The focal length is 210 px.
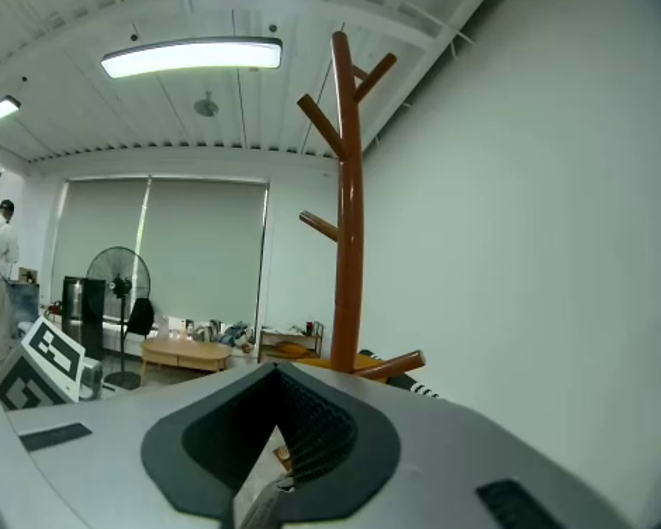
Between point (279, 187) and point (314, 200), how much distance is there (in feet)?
1.607

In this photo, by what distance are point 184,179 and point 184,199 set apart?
296mm

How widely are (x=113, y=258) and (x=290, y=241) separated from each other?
2.026 m

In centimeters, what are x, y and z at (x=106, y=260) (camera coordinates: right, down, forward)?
(-223.3, -1.9, 139.6)

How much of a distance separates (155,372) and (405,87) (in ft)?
12.255

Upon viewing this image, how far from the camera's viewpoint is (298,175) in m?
2.659

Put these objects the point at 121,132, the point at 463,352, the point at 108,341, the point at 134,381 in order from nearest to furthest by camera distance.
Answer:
the point at 463,352
the point at 134,381
the point at 121,132
the point at 108,341

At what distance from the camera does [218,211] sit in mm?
2480

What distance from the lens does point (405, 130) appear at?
1692mm

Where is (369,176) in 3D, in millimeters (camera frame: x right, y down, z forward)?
(468, -999, 2354)

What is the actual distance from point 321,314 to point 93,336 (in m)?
2.797

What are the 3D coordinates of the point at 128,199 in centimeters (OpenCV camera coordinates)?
(-281.3, -94.5, 206.7)

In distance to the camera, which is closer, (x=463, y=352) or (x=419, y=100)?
(x=463, y=352)

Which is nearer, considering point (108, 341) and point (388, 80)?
point (388, 80)

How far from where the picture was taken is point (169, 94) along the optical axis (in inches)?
51.01

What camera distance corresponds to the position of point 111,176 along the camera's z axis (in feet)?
6.091

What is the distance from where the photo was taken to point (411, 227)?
163.4 cm

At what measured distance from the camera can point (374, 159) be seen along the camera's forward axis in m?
2.243

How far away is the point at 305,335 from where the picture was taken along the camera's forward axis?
2.285 metres

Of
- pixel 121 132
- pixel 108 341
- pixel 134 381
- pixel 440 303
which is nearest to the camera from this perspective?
pixel 440 303

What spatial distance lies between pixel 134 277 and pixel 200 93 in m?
1.972

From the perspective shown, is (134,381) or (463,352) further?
(134,381)

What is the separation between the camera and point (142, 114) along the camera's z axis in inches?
55.40
